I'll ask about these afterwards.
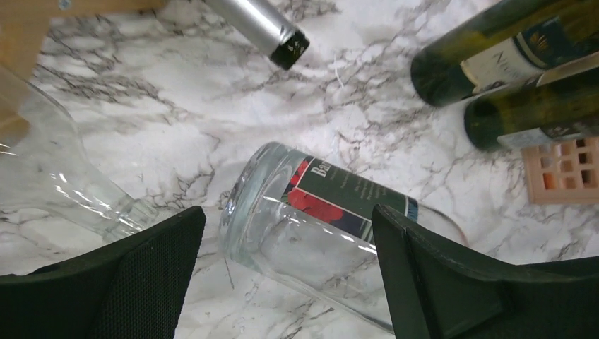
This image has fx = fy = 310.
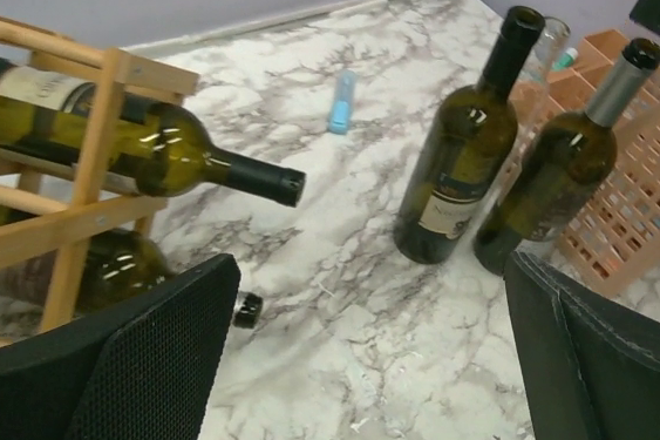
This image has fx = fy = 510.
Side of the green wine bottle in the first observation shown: right.
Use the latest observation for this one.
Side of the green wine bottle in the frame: left.
